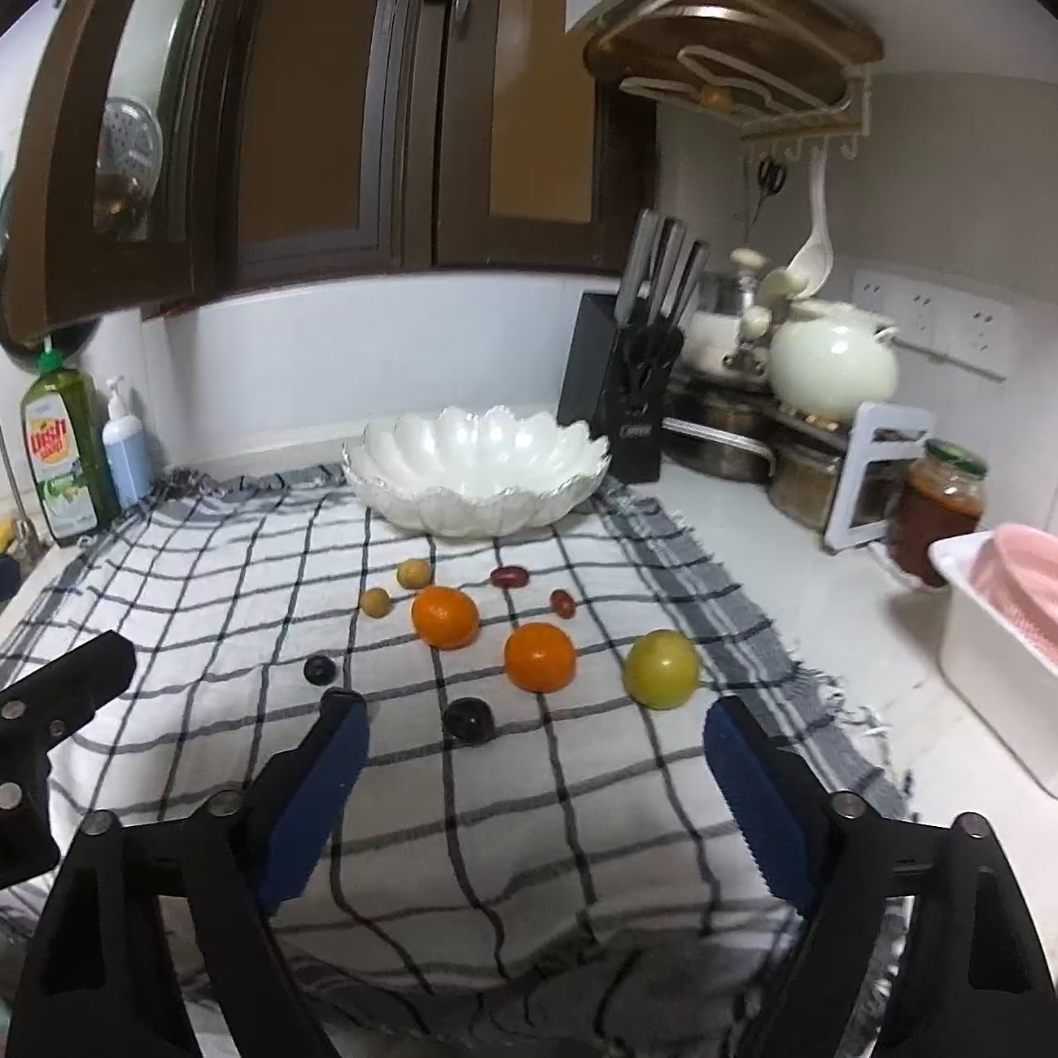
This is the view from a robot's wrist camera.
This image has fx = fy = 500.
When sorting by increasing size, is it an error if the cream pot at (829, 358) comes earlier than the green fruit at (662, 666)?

yes

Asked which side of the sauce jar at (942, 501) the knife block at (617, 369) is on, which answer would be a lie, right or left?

right

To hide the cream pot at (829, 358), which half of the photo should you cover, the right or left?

right

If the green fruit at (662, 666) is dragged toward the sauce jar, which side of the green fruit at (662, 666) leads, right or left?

right

